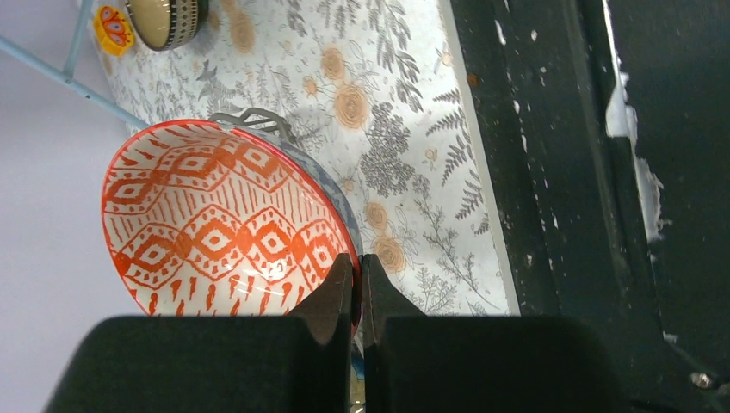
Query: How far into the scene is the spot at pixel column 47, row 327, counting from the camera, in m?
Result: Its depth is about 0.617 m.
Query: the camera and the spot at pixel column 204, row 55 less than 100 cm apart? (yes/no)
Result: yes
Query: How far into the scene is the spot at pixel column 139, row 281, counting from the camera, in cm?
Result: The depth is 16.9 cm.
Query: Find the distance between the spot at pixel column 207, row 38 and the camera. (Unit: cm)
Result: 45.1 cm from the camera.
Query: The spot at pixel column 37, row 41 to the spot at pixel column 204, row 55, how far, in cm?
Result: ~43.0 cm
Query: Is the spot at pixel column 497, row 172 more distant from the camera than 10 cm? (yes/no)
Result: yes
